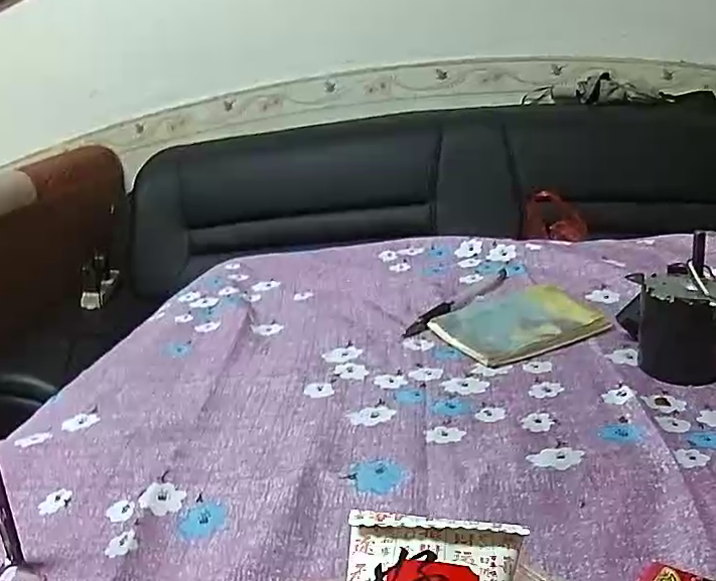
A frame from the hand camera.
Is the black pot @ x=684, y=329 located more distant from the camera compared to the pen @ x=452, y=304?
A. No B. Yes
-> A.
